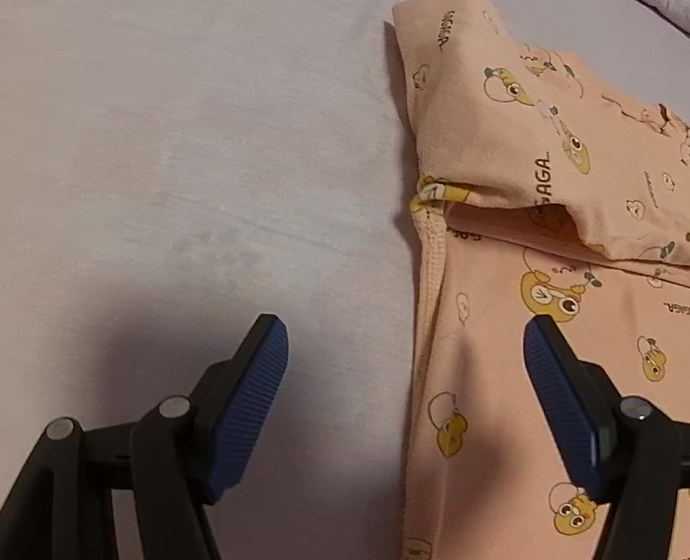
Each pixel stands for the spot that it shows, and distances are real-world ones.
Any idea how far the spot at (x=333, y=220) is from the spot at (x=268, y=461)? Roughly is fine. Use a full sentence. Going straight from the spot at (x=333, y=220) to the spot at (x=268, y=461) covers 9 cm.
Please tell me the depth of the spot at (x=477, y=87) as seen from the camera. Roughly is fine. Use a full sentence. In camera coordinates, the spot at (x=477, y=87) has a depth of 16 cm.
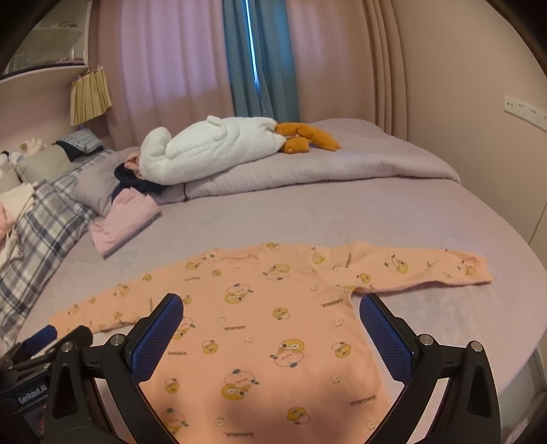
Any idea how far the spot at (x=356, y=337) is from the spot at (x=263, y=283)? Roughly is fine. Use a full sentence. Going straight from the spot at (x=356, y=337) to the spot at (x=263, y=283) covers 18 cm.
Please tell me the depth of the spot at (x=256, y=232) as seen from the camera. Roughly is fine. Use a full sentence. In camera coordinates, the spot at (x=256, y=232) has a depth of 50 cm.
